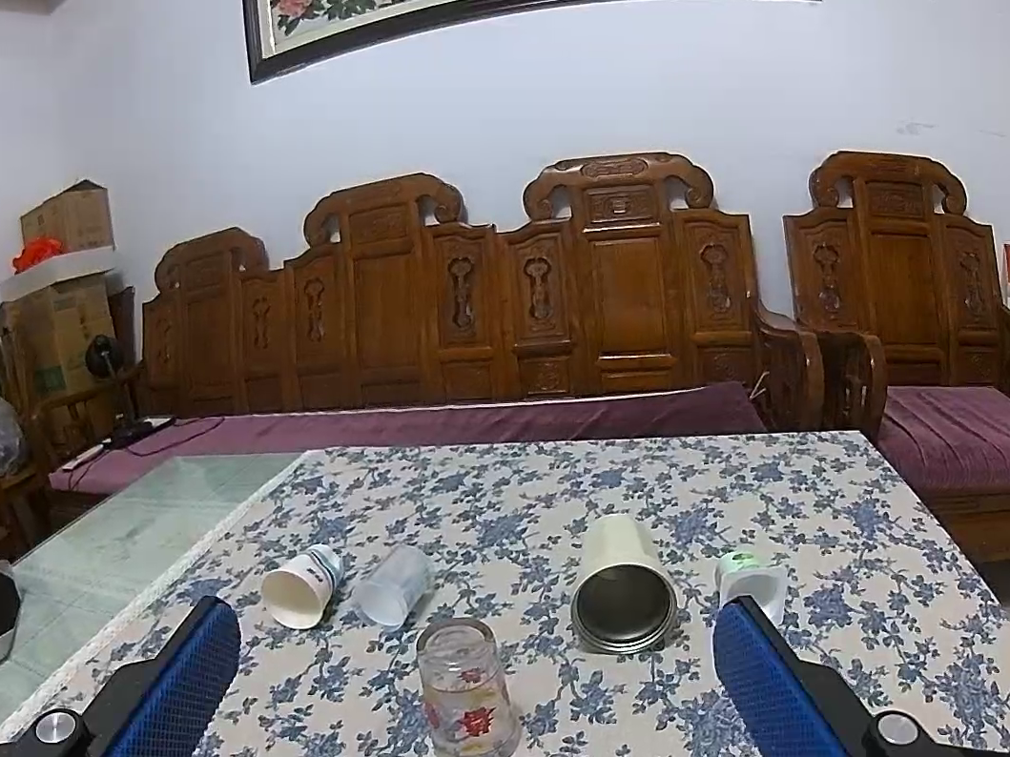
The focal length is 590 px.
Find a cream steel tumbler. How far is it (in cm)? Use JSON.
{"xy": [619, 586], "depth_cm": 49.6}
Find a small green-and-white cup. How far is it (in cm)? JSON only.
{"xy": [749, 579], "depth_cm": 46.7}
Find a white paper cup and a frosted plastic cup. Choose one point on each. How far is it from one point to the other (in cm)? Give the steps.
White paper cup: at (300, 586), depth: about 56.5 cm
Frosted plastic cup: at (395, 586), depth: about 55.8 cm
Difference across the image: about 9.9 cm
Depth difference = 56.5 - 55.8 = 0.7 cm
Total distance = sqrt(difference across the image^2 + depth difference^2) = sqrt(9.9^2 + 0.7^2) = 9.9 cm
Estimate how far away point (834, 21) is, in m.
1.13
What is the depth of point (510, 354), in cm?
162.9
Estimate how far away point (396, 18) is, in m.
1.46
